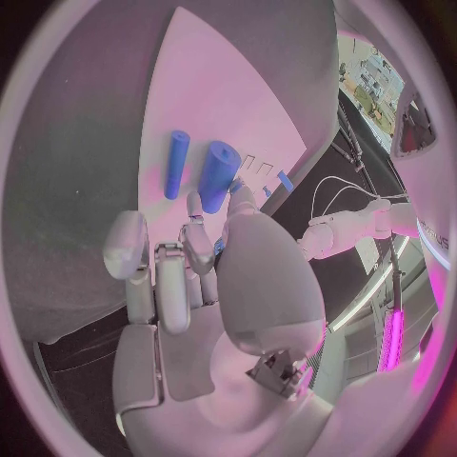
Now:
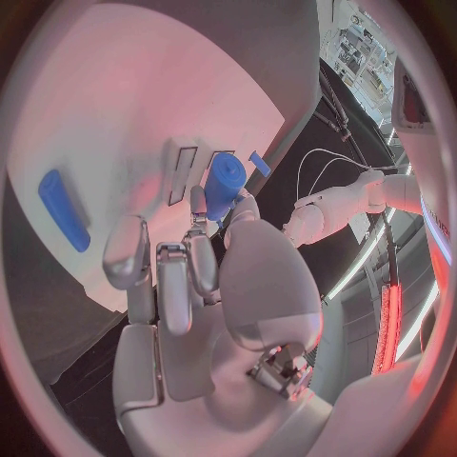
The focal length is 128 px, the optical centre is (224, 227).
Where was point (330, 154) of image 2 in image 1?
[344, 182]
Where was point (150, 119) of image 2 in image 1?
[236, 131]
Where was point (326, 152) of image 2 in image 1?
[339, 180]
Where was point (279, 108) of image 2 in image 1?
[303, 138]
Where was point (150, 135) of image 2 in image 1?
[232, 140]
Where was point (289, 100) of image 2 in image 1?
[311, 132]
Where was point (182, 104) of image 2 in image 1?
[252, 127]
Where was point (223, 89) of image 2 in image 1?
[272, 123]
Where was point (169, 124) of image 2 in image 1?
[243, 137]
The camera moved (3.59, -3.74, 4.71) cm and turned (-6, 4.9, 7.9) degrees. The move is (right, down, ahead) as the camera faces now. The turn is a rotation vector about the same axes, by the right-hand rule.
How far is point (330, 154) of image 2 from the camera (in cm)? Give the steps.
Match in image 1: (344, 182)
Lens distortion: too large to triangulate
Depth ≈ 49.4 cm
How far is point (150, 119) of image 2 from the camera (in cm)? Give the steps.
Match in image 1: (236, 131)
Lens distortion: too large to triangulate
Depth ≈ 6.0 cm
